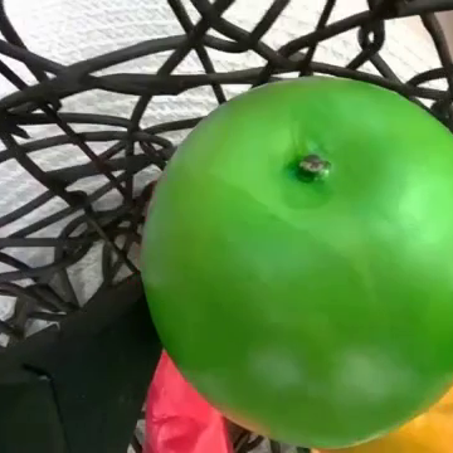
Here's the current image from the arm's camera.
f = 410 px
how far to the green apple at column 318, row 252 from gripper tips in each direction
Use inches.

left: 0.2 inches, up: 1.1 inches and back: 1.3 inches

